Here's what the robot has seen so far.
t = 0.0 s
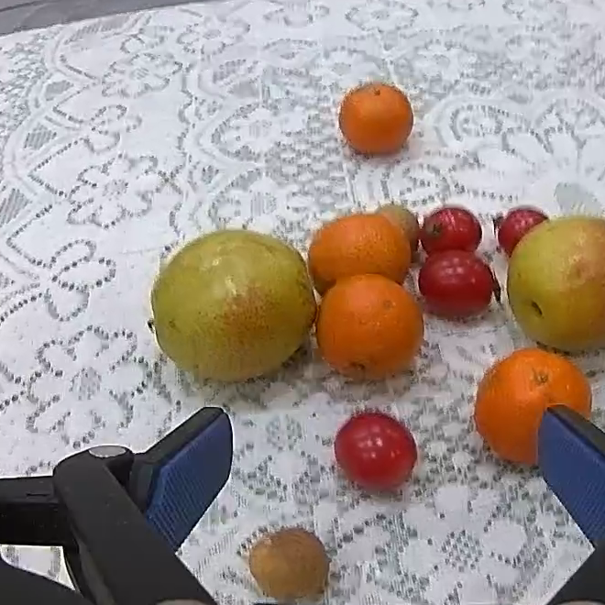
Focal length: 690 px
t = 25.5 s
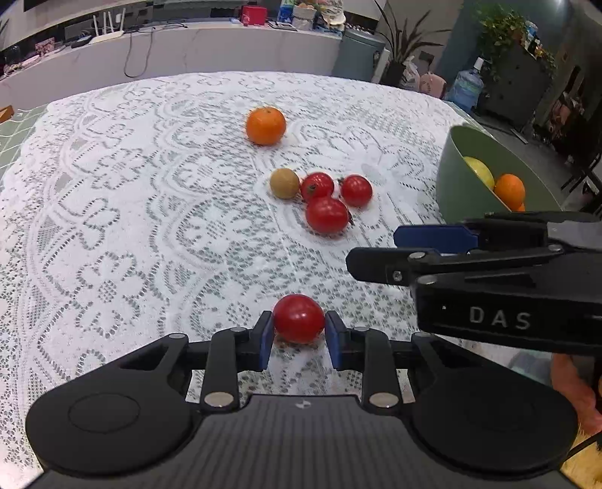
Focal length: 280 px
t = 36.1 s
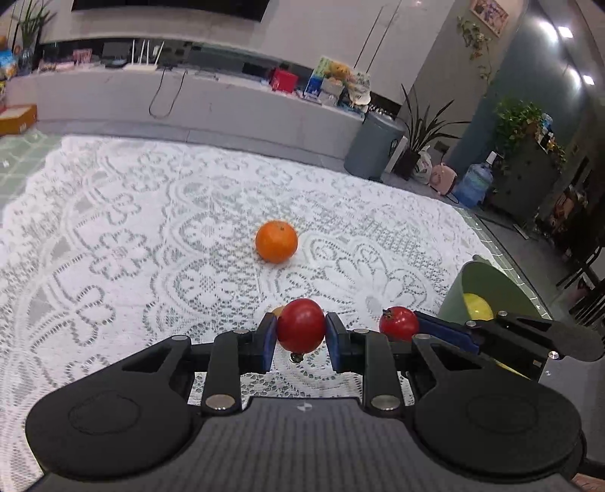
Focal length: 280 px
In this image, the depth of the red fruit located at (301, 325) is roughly 0.142 m.
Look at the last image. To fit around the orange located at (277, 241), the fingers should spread 0.045 m.
